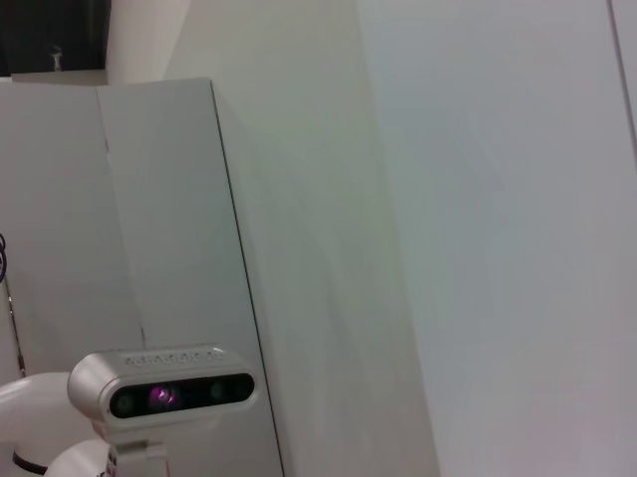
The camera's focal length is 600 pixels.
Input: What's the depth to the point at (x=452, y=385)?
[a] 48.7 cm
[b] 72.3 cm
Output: b
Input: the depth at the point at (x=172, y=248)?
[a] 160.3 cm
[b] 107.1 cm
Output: a
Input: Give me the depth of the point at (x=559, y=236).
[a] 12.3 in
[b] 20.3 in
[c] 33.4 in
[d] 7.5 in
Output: b
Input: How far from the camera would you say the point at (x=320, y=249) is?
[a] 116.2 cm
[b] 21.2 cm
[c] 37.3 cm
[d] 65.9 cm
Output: a
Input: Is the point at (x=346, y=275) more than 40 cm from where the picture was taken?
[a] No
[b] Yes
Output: b
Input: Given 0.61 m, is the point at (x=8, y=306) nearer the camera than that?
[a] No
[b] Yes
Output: a
